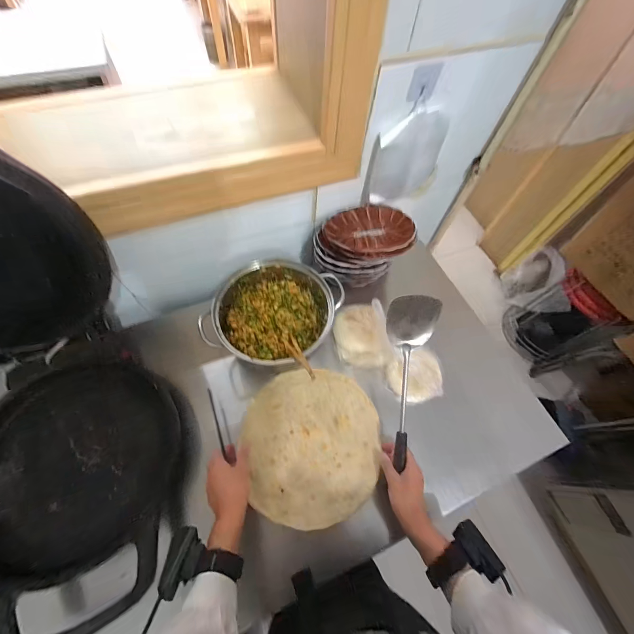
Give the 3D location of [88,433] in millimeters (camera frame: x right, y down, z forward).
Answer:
(-410, 210, 541)

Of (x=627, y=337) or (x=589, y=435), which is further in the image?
(x=589, y=435)

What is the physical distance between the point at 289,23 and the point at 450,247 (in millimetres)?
1973

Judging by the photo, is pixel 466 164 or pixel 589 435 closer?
pixel 466 164

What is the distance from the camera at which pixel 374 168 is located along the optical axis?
0.636 meters

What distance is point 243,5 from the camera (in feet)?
5.640

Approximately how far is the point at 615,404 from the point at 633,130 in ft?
3.738

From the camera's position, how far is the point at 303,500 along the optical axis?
0.534 metres

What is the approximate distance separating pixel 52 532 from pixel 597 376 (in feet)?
6.437

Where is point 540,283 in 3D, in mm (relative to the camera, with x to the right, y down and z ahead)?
(1197, -179, 1614)

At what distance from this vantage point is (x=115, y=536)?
0.500 metres

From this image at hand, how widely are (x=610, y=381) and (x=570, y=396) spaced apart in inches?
9.63

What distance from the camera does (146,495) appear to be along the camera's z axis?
54.4 centimetres

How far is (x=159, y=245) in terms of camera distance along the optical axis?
687mm

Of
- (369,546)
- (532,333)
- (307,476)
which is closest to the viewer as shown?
(307,476)

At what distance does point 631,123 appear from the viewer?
1.117 metres

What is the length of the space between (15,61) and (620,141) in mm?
2517

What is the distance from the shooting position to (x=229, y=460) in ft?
1.713

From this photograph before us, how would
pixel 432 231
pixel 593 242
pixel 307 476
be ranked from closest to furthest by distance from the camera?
pixel 307 476
pixel 432 231
pixel 593 242

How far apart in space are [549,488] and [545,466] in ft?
0.297

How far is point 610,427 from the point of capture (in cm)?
125.2

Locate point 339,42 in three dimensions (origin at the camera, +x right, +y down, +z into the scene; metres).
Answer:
(0.032, -0.396, 0.435)

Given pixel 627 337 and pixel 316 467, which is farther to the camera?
pixel 627 337
